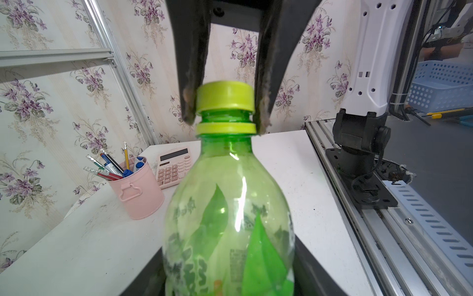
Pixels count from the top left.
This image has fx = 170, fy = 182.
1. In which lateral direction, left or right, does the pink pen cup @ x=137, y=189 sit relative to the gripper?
The pink pen cup @ x=137, y=189 is positioned to the gripper's left.
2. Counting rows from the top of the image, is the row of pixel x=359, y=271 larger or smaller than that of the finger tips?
The row number is larger for pixel x=359, y=271.
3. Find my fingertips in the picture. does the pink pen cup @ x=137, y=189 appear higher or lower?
The pink pen cup @ x=137, y=189 is higher in the picture.
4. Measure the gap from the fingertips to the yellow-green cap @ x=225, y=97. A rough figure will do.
Measured from the fingertips, the yellow-green cap @ x=225, y=97 is 7 cm away.
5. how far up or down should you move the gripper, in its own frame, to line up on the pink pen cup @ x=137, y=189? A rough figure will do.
For the arm to point straight at the pink pen cup @ x=137, y=189, its up/down shift in the tool frame is 16 cm down.
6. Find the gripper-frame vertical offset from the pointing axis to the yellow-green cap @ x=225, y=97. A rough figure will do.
In the end effector's frame, the vertical correction needed to align with the yellow-green cap @ x=225, y=97 is 7 cm up.
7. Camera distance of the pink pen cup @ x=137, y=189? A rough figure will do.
From the look of it, the pink pen cup @ x=137, y=189 is 38 cm from the camera.
